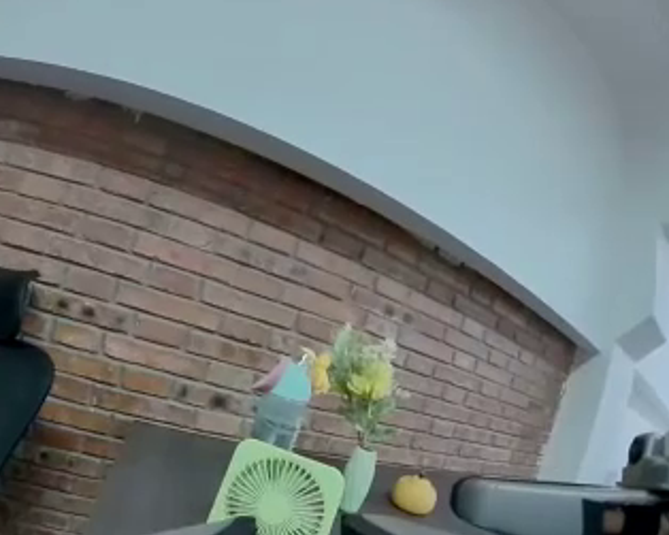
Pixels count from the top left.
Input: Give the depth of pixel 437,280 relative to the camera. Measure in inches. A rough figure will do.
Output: 40 inches.
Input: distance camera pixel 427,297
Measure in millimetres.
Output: 987 millimetres.
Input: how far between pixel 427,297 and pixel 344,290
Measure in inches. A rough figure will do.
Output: 11 inches.
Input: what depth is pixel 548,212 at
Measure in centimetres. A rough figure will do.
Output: 112 centimetres.
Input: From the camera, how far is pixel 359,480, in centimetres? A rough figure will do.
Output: 50 centimetres.
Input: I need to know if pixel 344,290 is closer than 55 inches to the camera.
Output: Yep.
